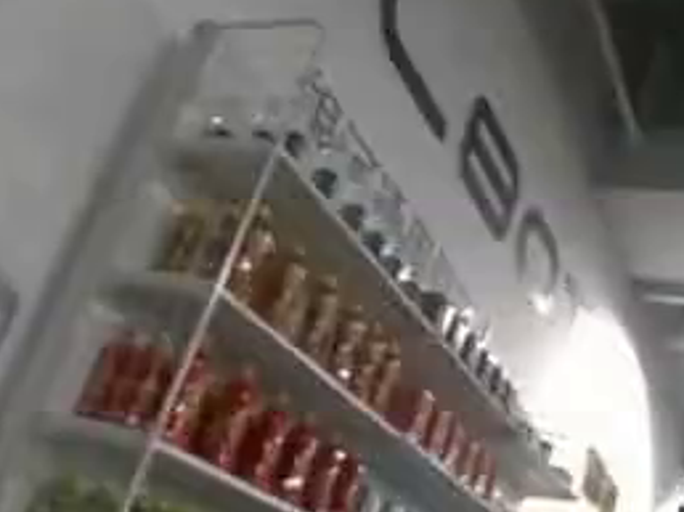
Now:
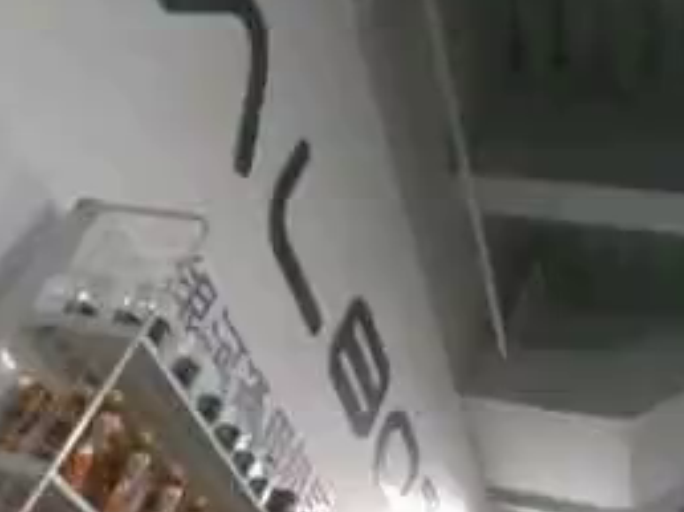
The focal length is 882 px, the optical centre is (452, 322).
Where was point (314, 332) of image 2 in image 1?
[440, 137]
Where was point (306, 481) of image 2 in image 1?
[451, 285]
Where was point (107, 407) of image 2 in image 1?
[258, 222]
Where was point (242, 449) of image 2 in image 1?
[389, 255]
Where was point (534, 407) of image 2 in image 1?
[672, 190]
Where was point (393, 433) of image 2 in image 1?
[531, 232]
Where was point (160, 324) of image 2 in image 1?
[294, 138]
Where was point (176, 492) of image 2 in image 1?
[332, 300]
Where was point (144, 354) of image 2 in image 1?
[284, 167]
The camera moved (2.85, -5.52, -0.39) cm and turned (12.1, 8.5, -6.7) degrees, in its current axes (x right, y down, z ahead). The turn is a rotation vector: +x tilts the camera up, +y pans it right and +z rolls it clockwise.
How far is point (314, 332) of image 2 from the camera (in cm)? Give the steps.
Match in image 1: (440, 137)
Lens distortion: small
Without the rotation = (440, 137) rotated by (-12.1, -8.5, 6.7) degrees = (320, 317)
Parallax in y = 317 − 332 = -15 px
Pixels from centre = 317 − 322 = -5 px
Depth = (focal length × move down − pixels from centre × move ahead) ÷ parallax = (882 × (-5.52) − (-5) × (-0.39)) ÷ (-15) = (-4868.64 − 1.95) ÷ (-15) = -4870.59 ÷ (-15) = 324.7 cm
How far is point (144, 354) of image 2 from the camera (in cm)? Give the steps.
Match in image 1: (284, 167)
Lens distortion: small
Without the rotation = (284, 167) rotated by (-12.1, -8.5, 6.7) degrees = (156, 326)
Parallax in y = 326 − 354 = -28 px
Pixels from centre = 326 − 322 = 4 px
Depth = (focal length × move down − pixels from centre × move ahead) ÷ parallax = (882 × (-5.52) − 4 × (-0.39)) ÷ (-28) = (-4868.64 − (-1.56)) ÷ (-28) = -4867.08 ÷ (-28) = 173.8 cm
